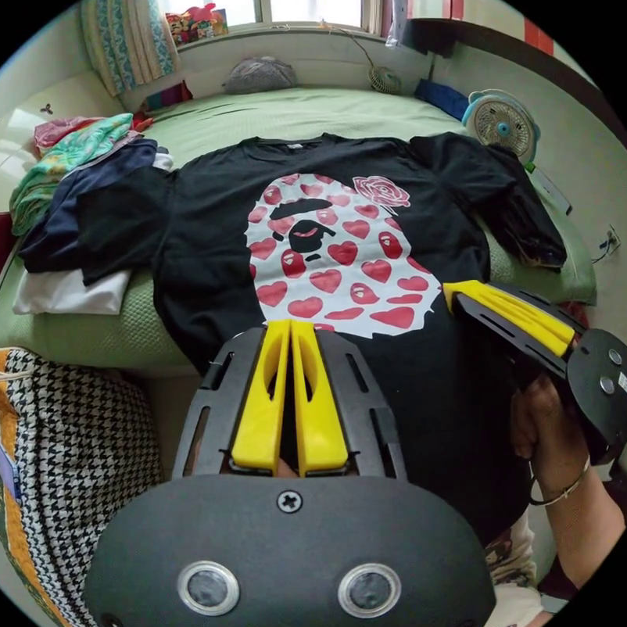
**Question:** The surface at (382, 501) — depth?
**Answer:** about 4.3 cm

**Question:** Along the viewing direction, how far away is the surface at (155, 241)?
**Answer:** about 27.4 cm

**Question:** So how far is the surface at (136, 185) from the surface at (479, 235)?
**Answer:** about 61.4 cm

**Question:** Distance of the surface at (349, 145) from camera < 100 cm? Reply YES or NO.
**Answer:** YES

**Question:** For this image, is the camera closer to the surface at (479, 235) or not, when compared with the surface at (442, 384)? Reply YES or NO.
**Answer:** NO

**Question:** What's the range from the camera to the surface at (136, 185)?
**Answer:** about 27.8 cm

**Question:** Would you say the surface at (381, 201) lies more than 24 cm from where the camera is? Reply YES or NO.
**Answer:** YES

